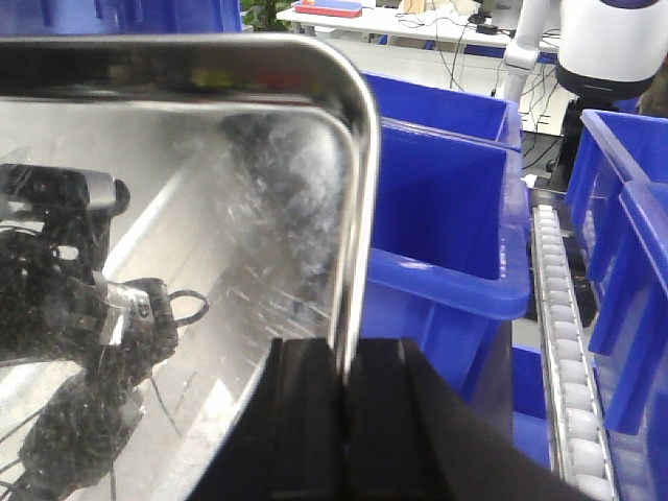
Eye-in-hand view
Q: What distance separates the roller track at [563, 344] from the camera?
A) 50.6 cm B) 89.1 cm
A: A
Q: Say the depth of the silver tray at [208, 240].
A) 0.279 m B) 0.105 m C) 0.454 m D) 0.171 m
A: D
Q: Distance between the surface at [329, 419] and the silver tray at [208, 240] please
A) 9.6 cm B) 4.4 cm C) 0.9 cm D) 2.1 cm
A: A
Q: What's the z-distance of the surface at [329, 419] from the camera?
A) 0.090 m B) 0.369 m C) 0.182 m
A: A
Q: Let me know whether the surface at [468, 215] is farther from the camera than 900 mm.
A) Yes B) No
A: B
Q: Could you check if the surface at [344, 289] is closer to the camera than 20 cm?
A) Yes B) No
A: A
